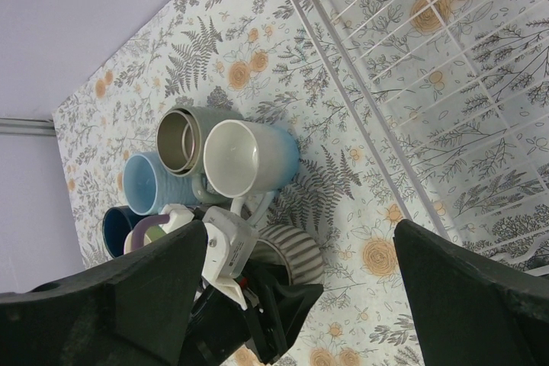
Which way should the wrist camera pan, left or right, to push the rack at pixel <479, 75> out of the image soonest?
left
If someone looks at a mirrored copy of this photo, which side, left or right, should they search for the rack at pixel <479, 75>?
left
